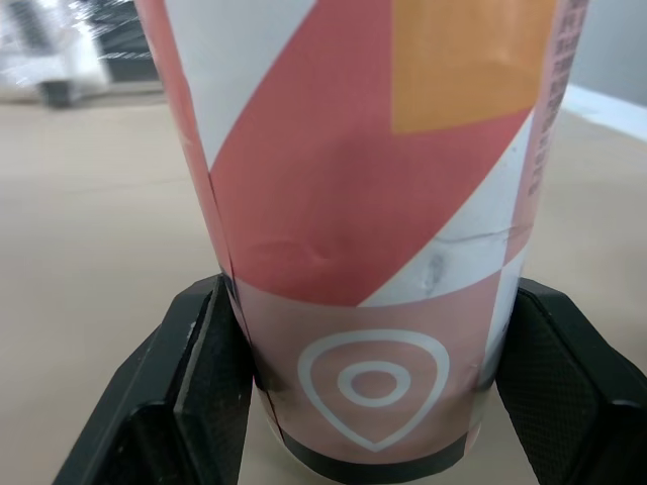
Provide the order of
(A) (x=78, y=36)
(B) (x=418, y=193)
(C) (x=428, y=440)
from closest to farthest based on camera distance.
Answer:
(B) (x=418, y=193) → (C) (x=428, y=440) → (A) (x=78, y=36)

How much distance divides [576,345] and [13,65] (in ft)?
1.230

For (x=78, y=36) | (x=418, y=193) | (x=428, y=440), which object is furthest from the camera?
(x=78, y=36)

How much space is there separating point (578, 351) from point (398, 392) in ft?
0.096

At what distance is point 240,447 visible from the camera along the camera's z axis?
0.253ft

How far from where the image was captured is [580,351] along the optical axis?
0.061 metres

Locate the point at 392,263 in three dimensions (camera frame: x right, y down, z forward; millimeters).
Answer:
(10, 2, 56)

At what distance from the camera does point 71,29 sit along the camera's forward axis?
281 millimetres

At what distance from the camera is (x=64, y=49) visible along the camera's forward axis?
0.930 ft

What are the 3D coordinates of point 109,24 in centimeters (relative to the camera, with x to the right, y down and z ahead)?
(-16.0, -16.4, 28.7)

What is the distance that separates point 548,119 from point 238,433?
0.247ft

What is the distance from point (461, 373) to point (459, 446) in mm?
23

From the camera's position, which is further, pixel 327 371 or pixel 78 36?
pixel 78 36

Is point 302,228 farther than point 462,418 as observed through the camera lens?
No

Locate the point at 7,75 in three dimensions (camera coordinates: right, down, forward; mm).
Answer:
(-233, -125, 284)

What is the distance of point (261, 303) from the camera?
2.50 inches

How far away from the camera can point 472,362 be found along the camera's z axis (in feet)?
0.227

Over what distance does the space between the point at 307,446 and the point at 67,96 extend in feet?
1.074

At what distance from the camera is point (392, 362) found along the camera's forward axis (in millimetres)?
64

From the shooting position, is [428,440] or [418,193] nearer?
[418,193]

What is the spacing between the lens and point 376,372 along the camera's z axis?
65mm

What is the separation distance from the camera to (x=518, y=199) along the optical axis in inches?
2.23
